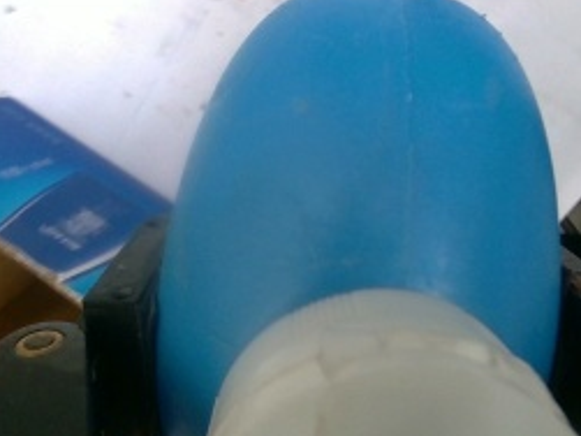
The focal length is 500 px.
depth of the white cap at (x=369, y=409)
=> The depth of the white cap at (x=369, y=409) is 4.8 centimetres.
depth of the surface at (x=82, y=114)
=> The image puts the surface at (x=82, y=114) at a depth of 37.0 centimetres.
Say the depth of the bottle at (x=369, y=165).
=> Seen from the camera, the bottle at (x=369, y=165) lies at a depth of 6.8 centimetres.
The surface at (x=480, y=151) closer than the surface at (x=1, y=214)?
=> Yes.
